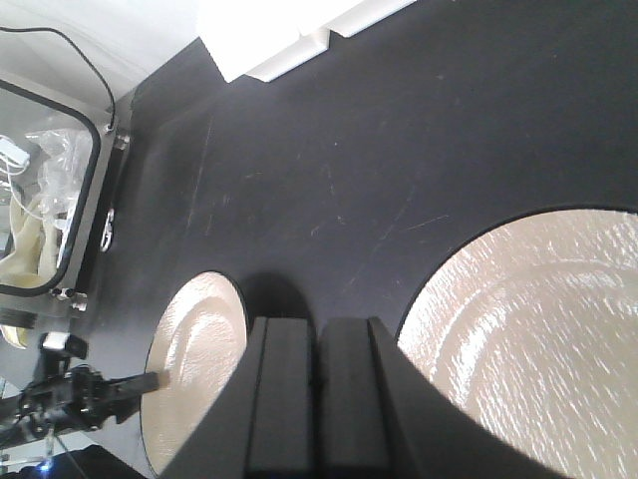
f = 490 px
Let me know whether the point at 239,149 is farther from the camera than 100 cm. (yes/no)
no
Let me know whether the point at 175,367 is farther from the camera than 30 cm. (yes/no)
yes
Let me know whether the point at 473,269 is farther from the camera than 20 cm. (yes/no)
yes
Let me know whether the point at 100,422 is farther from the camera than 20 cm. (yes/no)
yes
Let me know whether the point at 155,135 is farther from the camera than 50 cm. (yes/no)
yes
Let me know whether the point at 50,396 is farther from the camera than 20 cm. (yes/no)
yes
